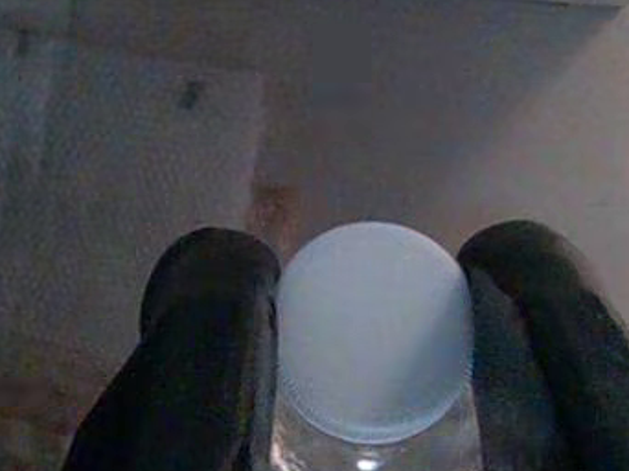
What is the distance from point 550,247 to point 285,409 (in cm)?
4.1

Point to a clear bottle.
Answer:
[372, 350]

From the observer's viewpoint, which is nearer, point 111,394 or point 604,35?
point 111,394

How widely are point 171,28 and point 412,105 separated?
22.4 centimetres

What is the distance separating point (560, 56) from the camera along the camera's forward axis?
0.617 meters

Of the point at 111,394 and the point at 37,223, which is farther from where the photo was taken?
the point at 37,223

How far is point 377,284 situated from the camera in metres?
0.098

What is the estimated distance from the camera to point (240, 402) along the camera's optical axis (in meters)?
0.067

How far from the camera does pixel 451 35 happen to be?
627 millimetres

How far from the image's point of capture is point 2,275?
0.703 m

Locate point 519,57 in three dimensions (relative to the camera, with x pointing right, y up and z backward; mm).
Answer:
(171, 148, -621)

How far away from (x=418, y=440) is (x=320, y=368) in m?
0.018

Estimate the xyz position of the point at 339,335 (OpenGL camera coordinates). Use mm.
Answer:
(3, -13, -97)

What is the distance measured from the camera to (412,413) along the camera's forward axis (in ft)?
0.309

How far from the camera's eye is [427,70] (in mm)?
632

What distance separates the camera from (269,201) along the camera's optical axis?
2.160ft

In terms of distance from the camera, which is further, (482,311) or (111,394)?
(482,311)

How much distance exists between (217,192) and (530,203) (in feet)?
0.883
